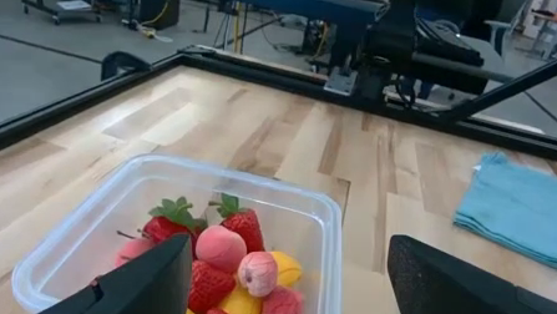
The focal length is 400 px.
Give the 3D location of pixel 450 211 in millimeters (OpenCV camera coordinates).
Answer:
(207, 66, 496)

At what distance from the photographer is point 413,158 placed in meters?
0.61

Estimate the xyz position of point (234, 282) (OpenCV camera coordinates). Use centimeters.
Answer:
(-3.1, 8.9, 28.2)

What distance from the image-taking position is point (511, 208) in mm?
516

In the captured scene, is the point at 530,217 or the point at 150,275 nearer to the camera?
the point at 150,275

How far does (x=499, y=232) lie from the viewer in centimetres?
46.2

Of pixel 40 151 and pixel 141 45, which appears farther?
pixel 141 45

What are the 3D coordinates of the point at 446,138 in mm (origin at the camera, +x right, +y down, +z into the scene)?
(288, -30, 712)

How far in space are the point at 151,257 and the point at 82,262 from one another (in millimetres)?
220

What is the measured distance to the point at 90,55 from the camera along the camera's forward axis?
10.834 feet

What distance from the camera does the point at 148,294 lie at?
71 mm

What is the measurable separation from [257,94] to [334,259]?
1.704ft

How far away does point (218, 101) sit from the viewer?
2.280 ft

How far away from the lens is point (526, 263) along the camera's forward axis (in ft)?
1.42

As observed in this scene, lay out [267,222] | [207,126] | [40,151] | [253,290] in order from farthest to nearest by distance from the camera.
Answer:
[207,126] → [40,151] → [267,222] → [253,290]

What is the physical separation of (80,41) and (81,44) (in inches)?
3.23

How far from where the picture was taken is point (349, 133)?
651mm

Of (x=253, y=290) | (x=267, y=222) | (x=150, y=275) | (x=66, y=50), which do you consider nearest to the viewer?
(x=150, y=275)

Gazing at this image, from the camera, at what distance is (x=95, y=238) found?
28.9 cm

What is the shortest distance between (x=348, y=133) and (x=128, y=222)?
0.40m

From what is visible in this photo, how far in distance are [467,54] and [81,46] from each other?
10.969 feet

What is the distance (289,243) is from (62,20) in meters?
4.49

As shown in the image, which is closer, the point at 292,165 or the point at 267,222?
the point at 267,222
